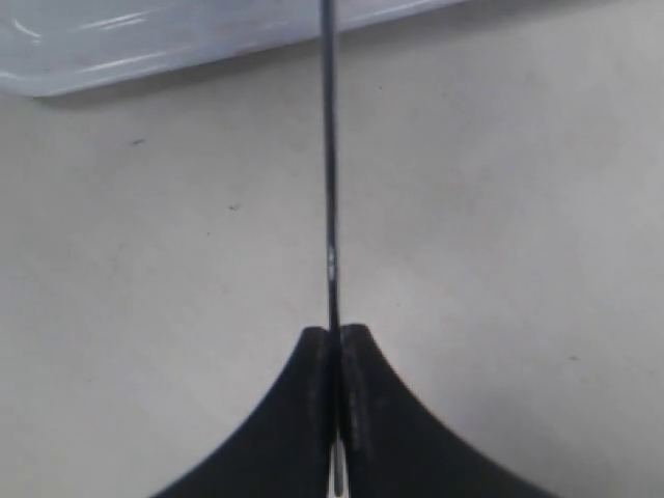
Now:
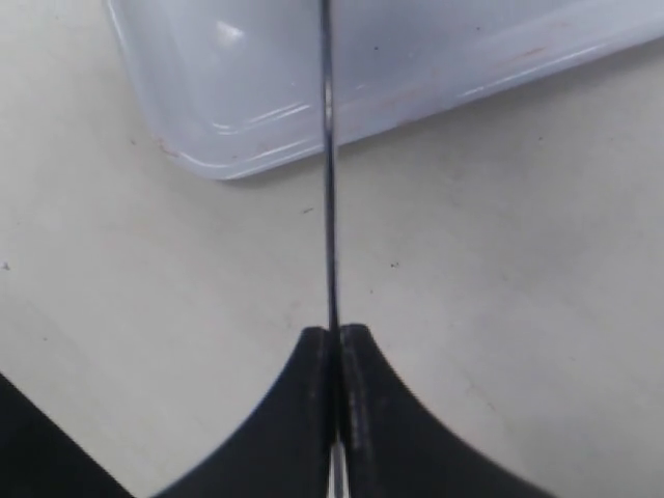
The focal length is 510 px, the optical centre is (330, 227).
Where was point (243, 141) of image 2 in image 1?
[61, 53]
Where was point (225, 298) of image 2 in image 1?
[39, 236]
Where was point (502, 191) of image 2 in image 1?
[344, 136]
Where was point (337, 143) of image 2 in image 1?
[174, 66]
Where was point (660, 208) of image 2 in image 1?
[483, 163]
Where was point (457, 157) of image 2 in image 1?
[301, 97]
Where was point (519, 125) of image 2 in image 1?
[363, 69]
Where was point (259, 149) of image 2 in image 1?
[80, 65]
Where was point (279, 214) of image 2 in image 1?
[106, 143]
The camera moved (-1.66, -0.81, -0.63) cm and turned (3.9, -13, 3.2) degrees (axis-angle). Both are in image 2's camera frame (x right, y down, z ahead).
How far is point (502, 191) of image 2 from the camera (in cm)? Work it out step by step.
In image 1: (344, 136)
Lens distortion: small
Without the rotation = (344, 136) rotated by (-3.9, 13, -3.2) degrees = (457, 165)
Parallax in x = 457 - 502 = -45 px
Pixels from centre = 457 - 330 = 127 px
Depth = (focal length · move right - pixels from centre · move ahead) / parallax = (510 · (-1.66) - 127 · (-0.63)) / (-45) = (-846.6 - (-80.01)) / (-45) = -766.59 / (-45) = 17.0 cm
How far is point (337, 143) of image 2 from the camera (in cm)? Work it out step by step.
In image 1: (174, 66)
Lens distortion: small
Without the rotation = (174, 66) rotated by (-3.9, 13, -3.2) degrees = (289, 115)
Parallax in x = 289 - 337 = -48 px
Pixels from centre = 289 - 330 = -41 px
Depth = (focal length · move right - pixels from centre · move ahead) / parallax = (510 · (-1.66) - (-41) · (-0.63)) / (-48) = (-846.6 - 25.83) / (-48) = -872.43 / (-48) = 18.2 cm
